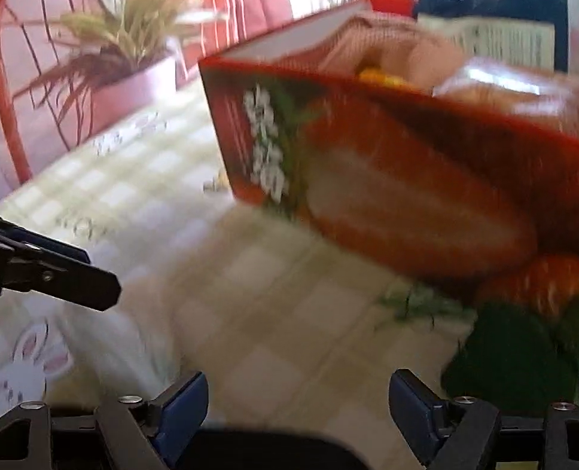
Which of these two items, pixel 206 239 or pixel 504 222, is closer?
pixel 504 222

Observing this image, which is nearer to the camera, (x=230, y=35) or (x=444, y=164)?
(x=444, y=164)

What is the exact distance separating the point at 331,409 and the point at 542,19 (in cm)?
31.9

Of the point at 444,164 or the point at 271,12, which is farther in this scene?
the point at 271,12

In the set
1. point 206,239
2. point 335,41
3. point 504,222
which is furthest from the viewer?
point 206,239

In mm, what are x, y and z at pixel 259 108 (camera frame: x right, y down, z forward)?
(-19, -82, 281)

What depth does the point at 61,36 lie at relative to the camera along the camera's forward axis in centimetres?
48.4

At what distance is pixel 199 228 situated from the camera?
1.177 feet

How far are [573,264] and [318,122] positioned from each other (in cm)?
15.7

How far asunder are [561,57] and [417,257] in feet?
0.68

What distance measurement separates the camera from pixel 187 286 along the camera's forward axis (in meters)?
0.31

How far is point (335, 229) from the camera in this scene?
0.994 ft

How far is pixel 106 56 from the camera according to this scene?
542 mm

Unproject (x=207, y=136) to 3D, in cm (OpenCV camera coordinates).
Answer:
(-9.1, -11.0, 48.4)

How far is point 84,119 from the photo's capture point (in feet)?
1.82

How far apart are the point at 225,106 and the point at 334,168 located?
0.10 metres

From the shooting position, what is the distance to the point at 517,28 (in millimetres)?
291

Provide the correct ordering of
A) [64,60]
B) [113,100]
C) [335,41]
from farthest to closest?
[113,100], [64,60], [335,41]

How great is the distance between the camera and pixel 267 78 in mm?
260

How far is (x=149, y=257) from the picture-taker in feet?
1.12

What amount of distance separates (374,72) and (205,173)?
7.45 inches

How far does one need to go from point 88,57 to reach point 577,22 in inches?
21.90

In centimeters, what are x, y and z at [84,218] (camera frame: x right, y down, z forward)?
(-20.0, -1.9, 40.3)
